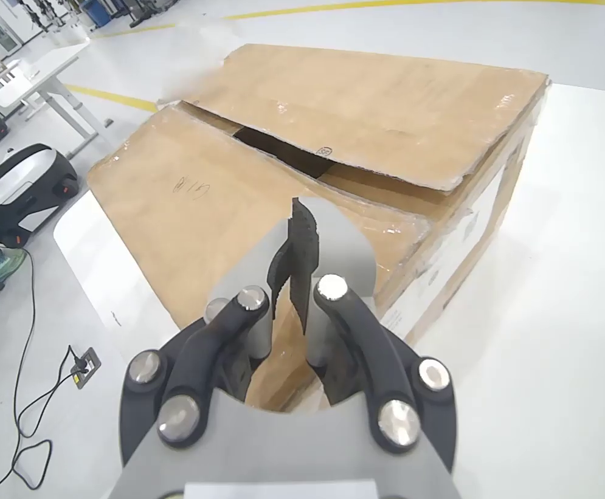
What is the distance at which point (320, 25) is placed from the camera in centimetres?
197.8

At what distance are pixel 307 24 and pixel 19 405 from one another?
2.823 metres

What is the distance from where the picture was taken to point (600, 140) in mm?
286

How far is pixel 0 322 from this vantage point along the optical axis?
4.747 feet

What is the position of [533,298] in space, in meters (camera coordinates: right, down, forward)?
(0.195, 0.042, 0.245)

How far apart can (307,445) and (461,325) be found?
0.241 metres

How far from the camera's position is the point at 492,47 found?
50.59 inches

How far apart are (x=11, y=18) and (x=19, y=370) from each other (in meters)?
6.085

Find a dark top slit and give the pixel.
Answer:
[276,151]

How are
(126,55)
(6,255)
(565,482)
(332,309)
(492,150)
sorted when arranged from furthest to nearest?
(126,55)
(6,255)
(565,482)
(492,150)
(332,309)

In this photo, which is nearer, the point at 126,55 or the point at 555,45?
the point at 555,45

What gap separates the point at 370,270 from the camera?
0.324 ft

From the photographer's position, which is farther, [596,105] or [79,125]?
[79,125]

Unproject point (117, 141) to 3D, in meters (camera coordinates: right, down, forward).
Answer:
(-1.394, -0.805, 2.061)

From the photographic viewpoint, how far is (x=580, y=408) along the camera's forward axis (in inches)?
7.93

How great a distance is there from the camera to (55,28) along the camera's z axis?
4163 mm

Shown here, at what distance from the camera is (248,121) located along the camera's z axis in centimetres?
21.6

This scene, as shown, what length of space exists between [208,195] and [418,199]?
0.438 feet
